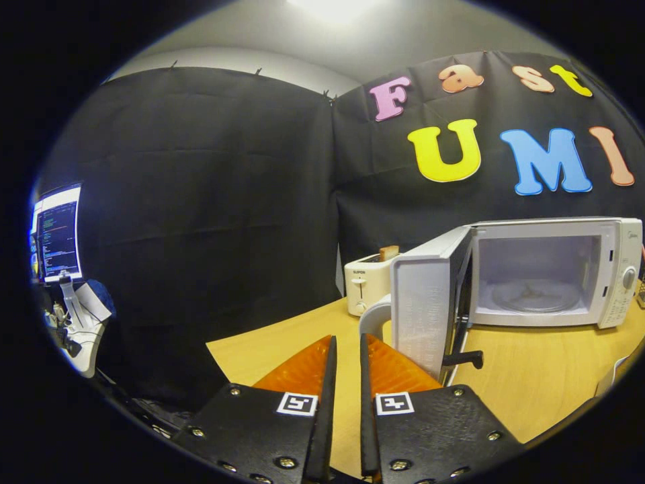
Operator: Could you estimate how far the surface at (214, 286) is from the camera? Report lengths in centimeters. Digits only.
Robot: 77.1
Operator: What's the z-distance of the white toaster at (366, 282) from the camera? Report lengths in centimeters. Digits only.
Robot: 52.8
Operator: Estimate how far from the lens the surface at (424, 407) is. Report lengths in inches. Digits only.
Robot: 2.0
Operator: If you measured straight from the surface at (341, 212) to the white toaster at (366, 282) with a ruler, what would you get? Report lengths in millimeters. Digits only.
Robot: 688
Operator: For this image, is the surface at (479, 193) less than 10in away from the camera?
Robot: No.
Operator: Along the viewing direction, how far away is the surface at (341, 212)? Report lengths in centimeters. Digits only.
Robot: 115.0
